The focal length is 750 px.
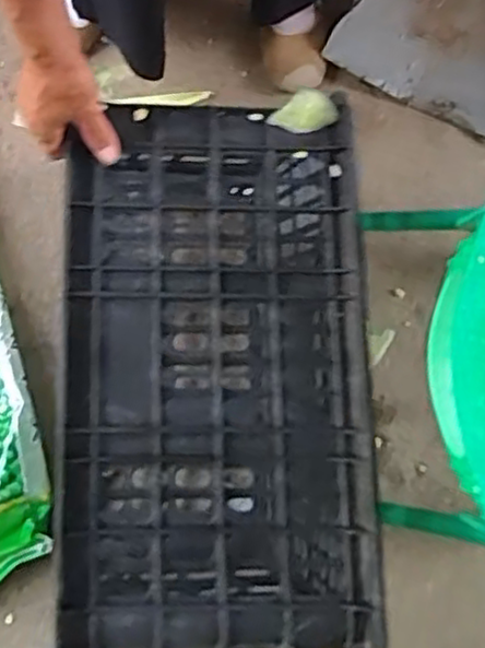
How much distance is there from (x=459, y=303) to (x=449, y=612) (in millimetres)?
468

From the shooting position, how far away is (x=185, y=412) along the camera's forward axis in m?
0.643

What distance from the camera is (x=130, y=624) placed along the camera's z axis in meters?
0.626

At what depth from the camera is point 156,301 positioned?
63.2cm

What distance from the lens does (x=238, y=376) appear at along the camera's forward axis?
65.2 centimetres

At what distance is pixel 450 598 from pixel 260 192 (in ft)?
1.891

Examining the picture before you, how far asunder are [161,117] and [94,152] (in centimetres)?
7.3

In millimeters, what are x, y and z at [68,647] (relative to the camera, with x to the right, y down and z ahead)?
(-134, 232, 603)

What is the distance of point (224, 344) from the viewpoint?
0.650 metres

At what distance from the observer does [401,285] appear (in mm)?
1026

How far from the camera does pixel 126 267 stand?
626 mm

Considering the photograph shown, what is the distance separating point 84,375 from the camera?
24.33 inches

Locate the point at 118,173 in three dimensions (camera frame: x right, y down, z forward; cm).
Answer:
(-10.7, -13.0, 62.6)

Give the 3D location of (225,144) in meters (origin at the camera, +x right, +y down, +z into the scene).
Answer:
(-0.015, -0.159, 0.649)

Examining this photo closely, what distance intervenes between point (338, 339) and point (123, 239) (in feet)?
0.653

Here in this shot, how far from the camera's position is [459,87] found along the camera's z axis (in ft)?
3.457

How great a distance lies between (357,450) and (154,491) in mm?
167
